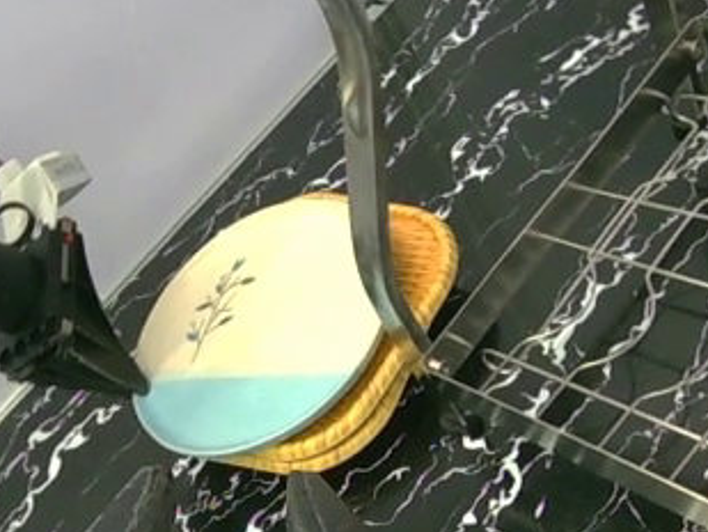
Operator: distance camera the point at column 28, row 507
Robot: ~26.3 in
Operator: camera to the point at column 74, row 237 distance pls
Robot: ~23.4 in
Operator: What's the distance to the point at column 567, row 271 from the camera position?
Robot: ~23.5 in
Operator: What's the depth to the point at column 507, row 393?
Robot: ~21.8 in
